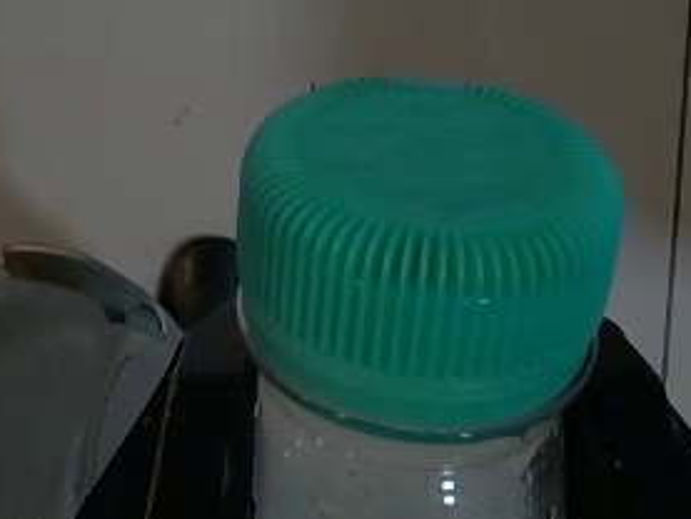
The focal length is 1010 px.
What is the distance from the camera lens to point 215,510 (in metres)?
0.075

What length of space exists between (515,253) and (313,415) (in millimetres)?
19

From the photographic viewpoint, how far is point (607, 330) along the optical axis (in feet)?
0.294

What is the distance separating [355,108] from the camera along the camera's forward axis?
0.251 ft

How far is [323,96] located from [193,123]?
59.3 centimetres

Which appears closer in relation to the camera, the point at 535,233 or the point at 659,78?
the point at 535,233

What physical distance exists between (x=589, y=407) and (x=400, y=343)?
1.9 cm

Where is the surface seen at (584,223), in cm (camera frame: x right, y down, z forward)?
(1.6, -0.3, 7.0)

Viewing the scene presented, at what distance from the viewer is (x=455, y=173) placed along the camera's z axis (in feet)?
0.233

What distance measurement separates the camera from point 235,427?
0.257ft

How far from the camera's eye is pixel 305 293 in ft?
0.231

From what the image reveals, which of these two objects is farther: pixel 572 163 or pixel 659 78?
pixel 659 78

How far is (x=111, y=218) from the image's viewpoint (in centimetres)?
66.7

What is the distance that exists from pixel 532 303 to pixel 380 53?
609mm

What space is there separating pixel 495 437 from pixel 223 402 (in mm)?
21

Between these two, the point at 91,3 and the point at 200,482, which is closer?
the point at 200,482

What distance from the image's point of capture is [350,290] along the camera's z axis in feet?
0.224

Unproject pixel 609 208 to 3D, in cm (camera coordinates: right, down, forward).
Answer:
(1.9, -0.4, 7.2)

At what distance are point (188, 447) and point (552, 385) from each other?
1.08 inches

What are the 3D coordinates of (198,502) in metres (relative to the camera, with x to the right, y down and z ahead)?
(-0.011, 0.017, 0.075)

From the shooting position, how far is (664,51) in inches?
26.23
